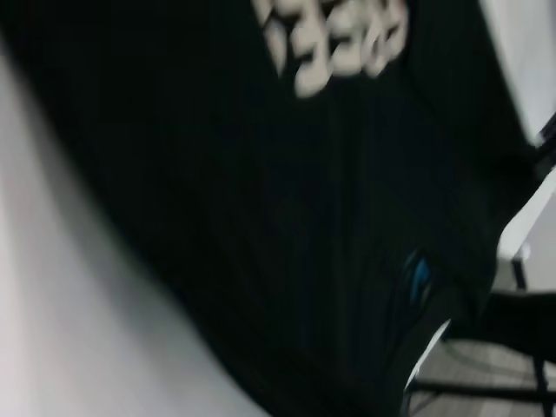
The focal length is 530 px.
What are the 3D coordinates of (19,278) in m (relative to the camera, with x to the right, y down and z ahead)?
(-0.076, 0.020, 0.160)

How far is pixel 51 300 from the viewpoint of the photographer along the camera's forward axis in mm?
167

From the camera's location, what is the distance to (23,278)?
16.1cm

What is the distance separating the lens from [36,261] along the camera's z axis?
165 mm

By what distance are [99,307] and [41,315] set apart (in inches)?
0.78

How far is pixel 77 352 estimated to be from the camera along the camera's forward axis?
171mm

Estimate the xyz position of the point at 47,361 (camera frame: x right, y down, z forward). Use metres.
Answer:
(-0.069, 0.046, 0.163)

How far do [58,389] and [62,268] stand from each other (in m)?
0.04

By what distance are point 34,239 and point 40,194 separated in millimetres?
14

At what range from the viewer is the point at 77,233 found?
176mm

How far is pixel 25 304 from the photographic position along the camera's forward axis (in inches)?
6.33

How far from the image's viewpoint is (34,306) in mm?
162

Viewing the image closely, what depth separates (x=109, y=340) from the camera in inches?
7.09

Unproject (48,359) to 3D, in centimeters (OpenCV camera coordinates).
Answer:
(-6.8, 4.5, 16.3)

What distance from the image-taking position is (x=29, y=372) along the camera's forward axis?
6.25 inches
